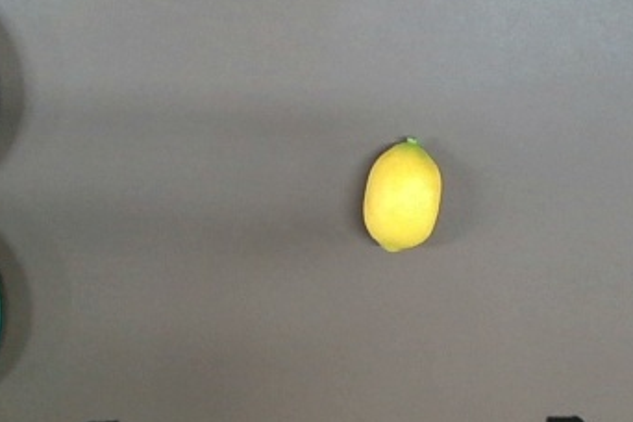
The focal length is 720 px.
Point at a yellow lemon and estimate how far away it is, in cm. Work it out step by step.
Position in the image: (402, 200)
Endpoints: (393, 251), (412, 138)
Size in the image = sqrt((412 - 393)**2 + (251 - 138)**2) = 115 px
Real size ~ 9.1 cm
Depth = focal length * real size / size in the image = 720 * 9.1 / 115 = 57.0 cm
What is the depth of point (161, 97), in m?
0.61
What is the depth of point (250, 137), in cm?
61.1
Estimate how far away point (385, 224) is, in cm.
55.9
